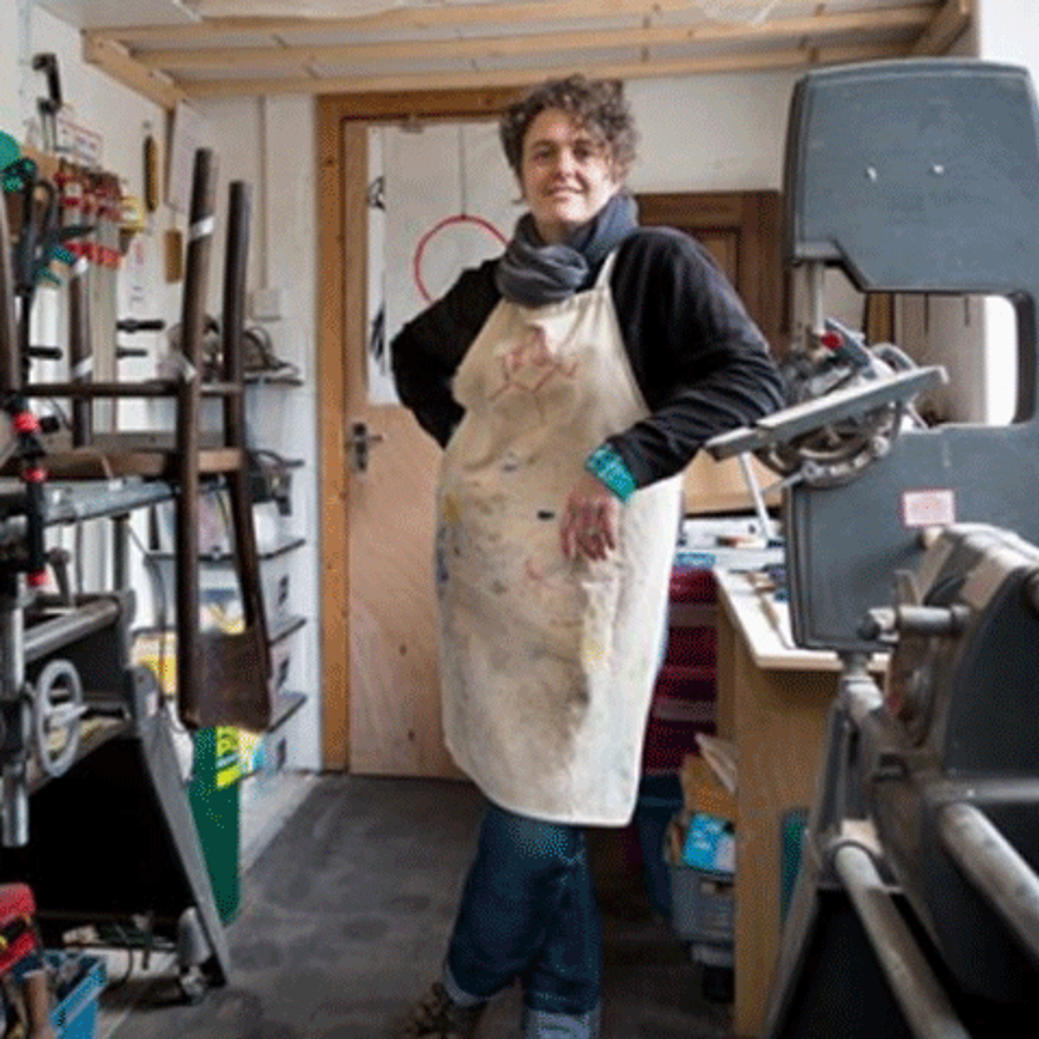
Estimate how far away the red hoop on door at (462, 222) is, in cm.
439.5
